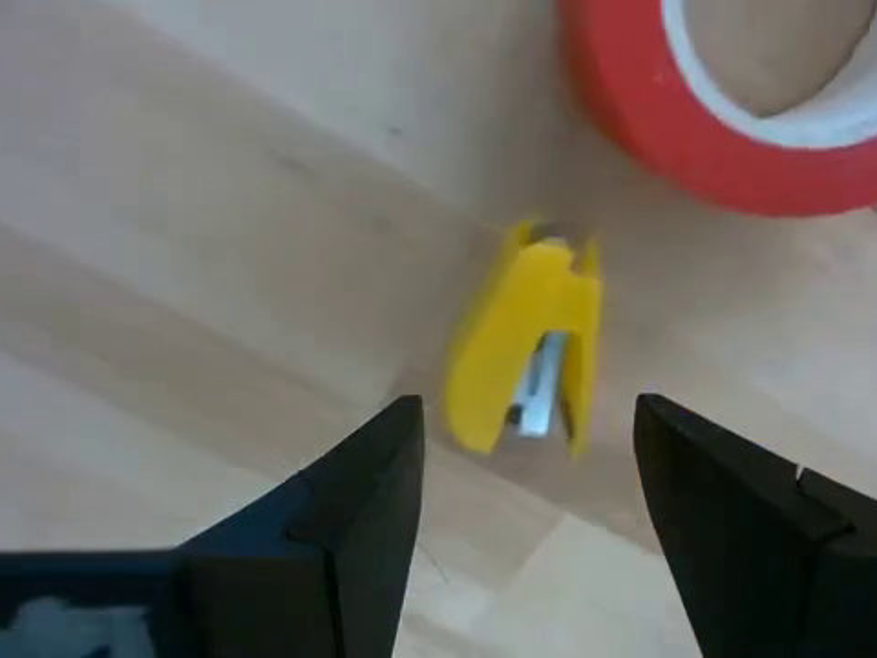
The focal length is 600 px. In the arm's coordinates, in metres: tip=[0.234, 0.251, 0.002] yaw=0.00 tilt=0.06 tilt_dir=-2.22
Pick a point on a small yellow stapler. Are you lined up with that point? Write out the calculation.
Small yellow stapler: pixel (530, 348)
Going straight down, the gripper lands at: (544, 422)
Gap right in the image ~ -0.003 m
Gap up in the image ~ 0.017 m
Image right, in the arm's axes = (cos(yaw), sin(yaw)) = (cos(0.00), sin(0.00)) = (1.000, 0.000)
Image up, in the arm's axes = (-sin(yaw), cos(yaw)) = (0.000, 1.000)
Move = gap right * image right + gap up * image up = -0.003 * (1.000, 0.000) + 0.017 * (0.000, 1.000) = (-0.003, 0.017) m
New position = tip + move = (0.234, 0.251) + (-0.003, 0.017) = (0.231, 0.268) m
Length of the move = sqrt((-0.003)**2 + 0.017**2) = 0.017 m
Lined up (within 0.02 m)? 0.017 < 0.02, so yes
